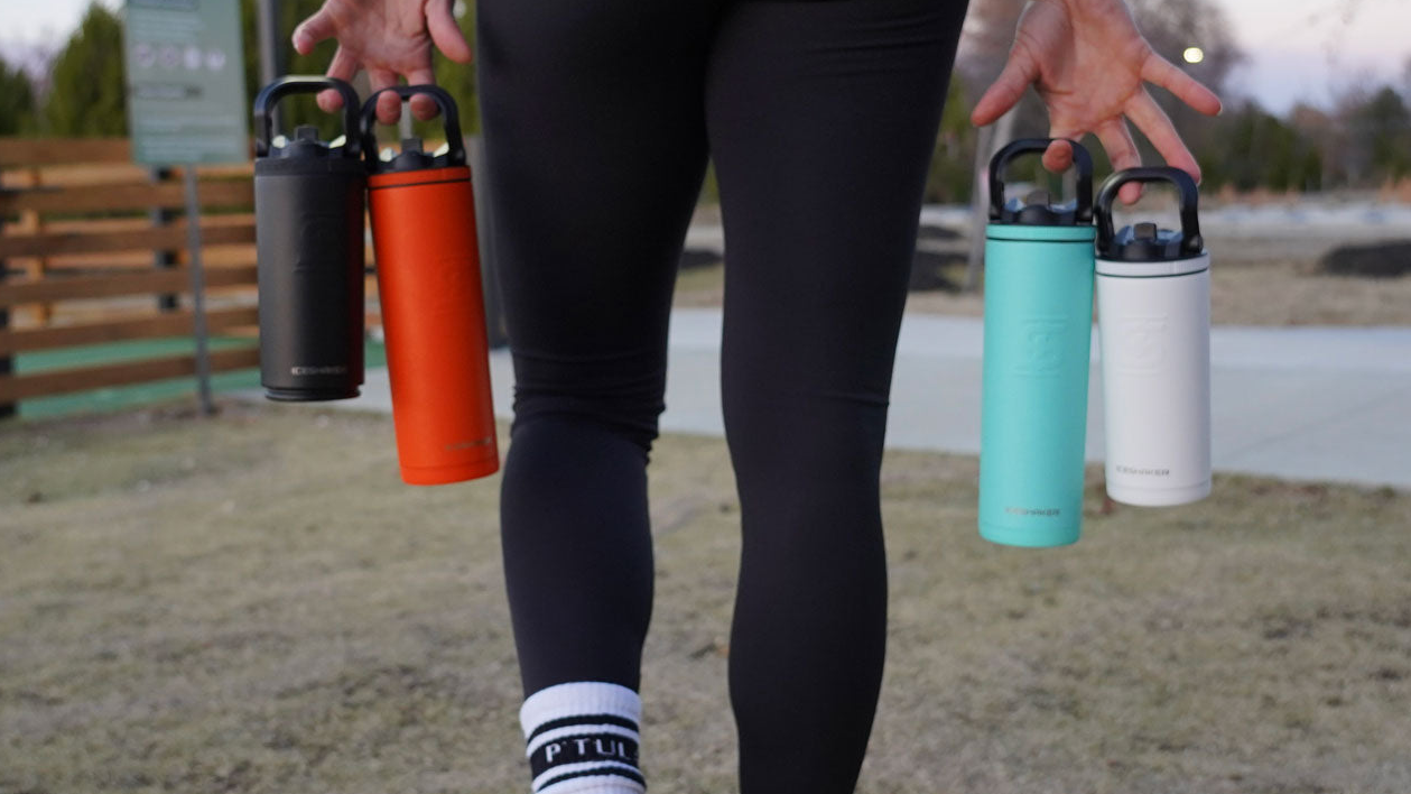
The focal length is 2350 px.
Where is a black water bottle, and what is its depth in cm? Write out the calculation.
Location: (309, 251)
Edges: (306, 79), (312, 399)
Size in pixels = sqrt((312 - 306)**2 + (399 - 79)**2) = 320 px
Real size ~ 21.9 cm
Depth = focal length * real size / size in pixels = 2350 * 21.9 / 320 = 160.8 cm
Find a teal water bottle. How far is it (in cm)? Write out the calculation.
Location: (1033, 357)
Edges: (1031, 542), (1043, 140)
Size in pixels = sqrt((1043 - 1031)**2 + (542 - 140)**2) = 402 px
Real size ~ 27.6 cm
Depth = focal length * real size / size in pixels = 2350 * 27.6 / 402 = 161.3 cm
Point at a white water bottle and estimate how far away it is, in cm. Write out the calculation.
Location: (1153, 348)
Edges: (1147, 168), (1159, 505)
Size in pixels = sqrt((1159 - 1147)**2 + (505 - 168)**2) = 337 px
Real size ~ 23.2 cm
Depth = focal length * real size / size in pixels = 2350 * 23.2 / 337 = 161.8 cm
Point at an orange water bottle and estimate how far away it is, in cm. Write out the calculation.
Location: (432, 301)
Edges: (406, 86), (451, 479)
Size in pixels = sqrt((451 - 406)**2 + (479 - 86)**2) = 396 px
Real size ~ 27.0 cm
Depth = focal length * real size / size in pixels = 2350 * 27.0 / 396 = 160.2 cm
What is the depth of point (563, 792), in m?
1.517
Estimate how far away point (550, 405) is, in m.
1.606
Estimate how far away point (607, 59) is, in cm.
150.6
